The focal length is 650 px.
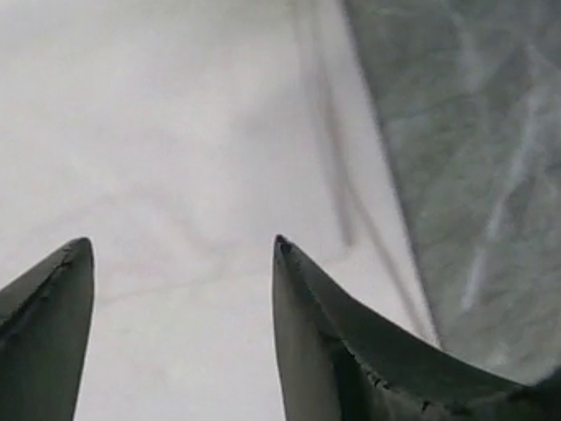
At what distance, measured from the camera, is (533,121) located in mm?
223

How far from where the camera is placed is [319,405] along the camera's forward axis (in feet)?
0.295

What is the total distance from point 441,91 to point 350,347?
0.148 metres

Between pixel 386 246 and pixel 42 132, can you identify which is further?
pixel 386 246

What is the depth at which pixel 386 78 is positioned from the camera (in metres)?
0.215

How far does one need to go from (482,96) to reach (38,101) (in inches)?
5.83

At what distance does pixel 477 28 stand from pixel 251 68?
72 millimetres

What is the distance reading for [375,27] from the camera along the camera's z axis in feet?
0.684

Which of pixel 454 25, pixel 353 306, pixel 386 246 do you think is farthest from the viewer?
pixel 386 246

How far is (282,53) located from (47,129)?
0.278ft

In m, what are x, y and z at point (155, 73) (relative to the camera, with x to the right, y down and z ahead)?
(-0.041, -0.046, 0.211)

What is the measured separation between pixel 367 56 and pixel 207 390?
0.465 ft

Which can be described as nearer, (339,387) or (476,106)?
(339,387)

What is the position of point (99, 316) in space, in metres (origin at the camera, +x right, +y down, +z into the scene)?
(-0.069, 0.041, 0.245)

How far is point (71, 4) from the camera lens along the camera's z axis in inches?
7.91

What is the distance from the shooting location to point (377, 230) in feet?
0.771

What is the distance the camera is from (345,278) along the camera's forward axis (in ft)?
0.794

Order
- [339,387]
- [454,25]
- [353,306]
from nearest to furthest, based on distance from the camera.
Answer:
[339,387] < [353,306] < [454,25]

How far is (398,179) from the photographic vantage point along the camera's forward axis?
0.750 feet

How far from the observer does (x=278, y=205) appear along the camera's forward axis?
23.0 centimetres

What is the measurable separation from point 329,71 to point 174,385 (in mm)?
136

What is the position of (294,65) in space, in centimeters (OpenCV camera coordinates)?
(0.4, -4.7, 21.2)

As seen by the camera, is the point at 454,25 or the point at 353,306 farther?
the point at 454,25
